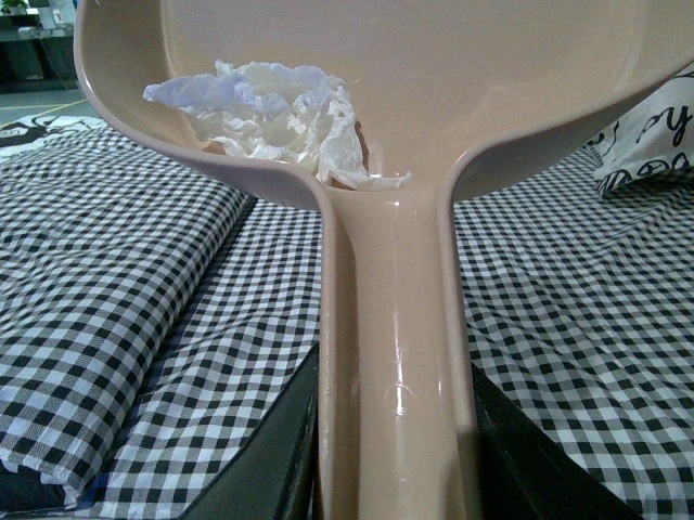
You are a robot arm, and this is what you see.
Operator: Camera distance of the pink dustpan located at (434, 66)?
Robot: 171 millimeters
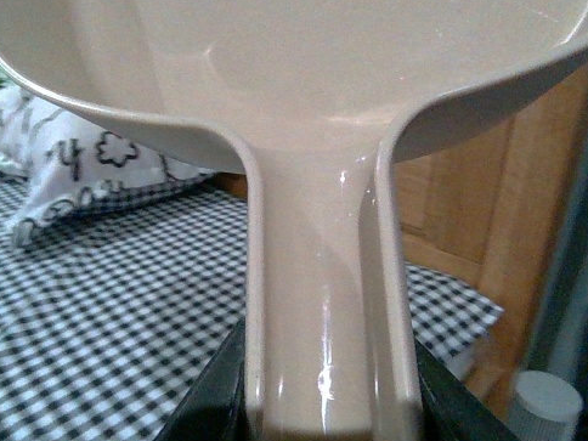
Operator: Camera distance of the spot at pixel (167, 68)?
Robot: 190 millimeters
